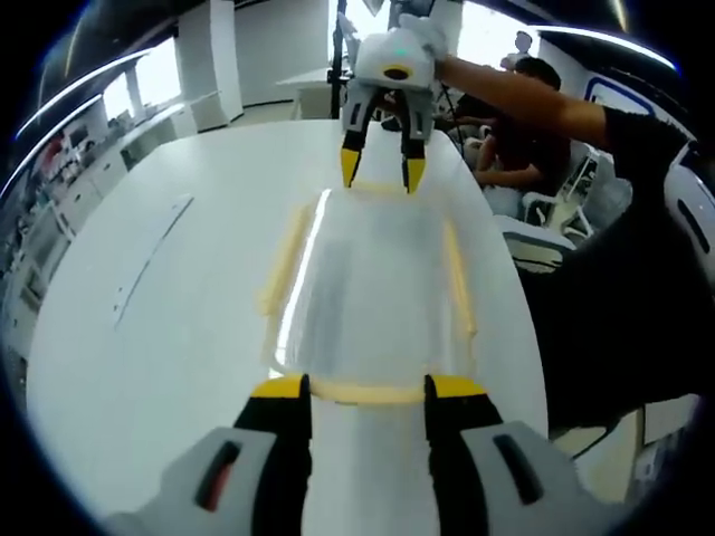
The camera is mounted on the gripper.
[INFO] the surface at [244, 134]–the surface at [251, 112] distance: 174.5 in
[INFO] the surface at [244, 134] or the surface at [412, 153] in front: the surface at [412, 153]
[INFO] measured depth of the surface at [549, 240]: 18.0 in
